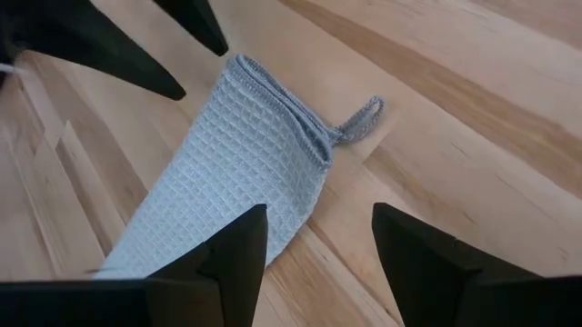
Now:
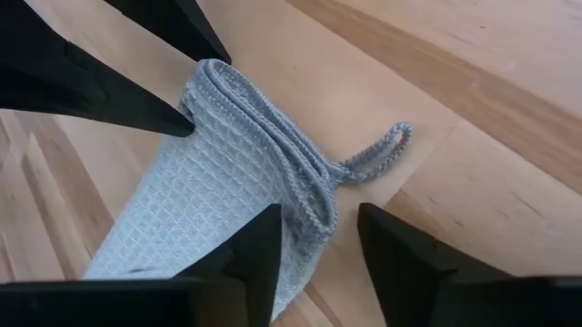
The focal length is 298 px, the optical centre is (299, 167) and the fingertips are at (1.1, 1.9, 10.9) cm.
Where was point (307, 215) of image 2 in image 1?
[313, 155]
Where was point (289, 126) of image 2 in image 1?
[298, 101]
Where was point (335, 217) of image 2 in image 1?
[331, 158]
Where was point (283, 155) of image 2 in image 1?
[295, 119]
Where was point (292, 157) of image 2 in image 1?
[302, 122]
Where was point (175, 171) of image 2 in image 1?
[207, 140]
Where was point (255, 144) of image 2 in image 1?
[274, 114]
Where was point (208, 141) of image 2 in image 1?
[236, 114]
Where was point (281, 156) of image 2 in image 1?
[294, 120]
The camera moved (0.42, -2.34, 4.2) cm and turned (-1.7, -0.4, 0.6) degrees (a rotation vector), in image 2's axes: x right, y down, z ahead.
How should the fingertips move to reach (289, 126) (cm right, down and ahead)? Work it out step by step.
Same point in image 1: (298, 101)
Lens distortion: small
With the camera's turn undone = (298, 101) rotated by (1.7, 0.4, -0.6) degrees = (299, 92)
Parallax in y = 92 − 126 = -34 px
Pixels from centre = 92 − 167 = -75 px
Depth = (focal length × move down − pixels from centre × move ahead) ÷ parallax = (298 × (-2.34) − (-75) × 4.2) ÷ (-34) = (-697.32 − (-315)) ÷ (-34) = -382.32 ÷ (-34) = 11.2 cm
Right of the camera = (x − centre x) × depth ÷ focal length = (289 − 299) × 11.2 ÷ 298 = -0.4 cm
Down from the camera = (y − centre y) × depth ÷ focal length = (126 − 167) × 11.2 ÷ 298 = -1.5 cm
Offset = (right, down, depth) − fingertips = (-0.4, -1.5, 11.2) − (1.1, 1.9, 10.9) = (-1.5, -3.4, 0.3) cm
Between the fingers? no
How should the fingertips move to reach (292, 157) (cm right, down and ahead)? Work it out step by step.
Same point in image 1: (302, 122)
Lens distortion: small
With the camera's turn undone = (302, 122) rotated by (1.7, 0.4, -0.6) degrees = (304, 113)
Parallax in y = 113 − 157 = -44 px
Pixels from centre = 113 − 167 = -54 px
Depth = (focal length × move down − pixels from centre × move ahead) ÷ parallax = (298 × (-2.34) − (-54) × 4.2) ÷ (-44) = (-697.32 − (-226.8)) ÷ (-44) = -470.52 ÷ (-44) = 10.7 cm
Right of the camera = (x − centre x) × depth ÷ focal length = (292 − 299) × 10.7 ÷ 298 = -0.3 cm
Down from the camera = (y − centre y) × depth ÷ focal length = (157 − 167) × 10.7 ÷ 298 = -0.4 cm
Offset = (right, down, depth) − fingertips = (-0.3, -0.4, 10.7) − (1.1, 1.9, 10.9) = (-1.4, -2.3, -0.2) cm
Between the fingers? no
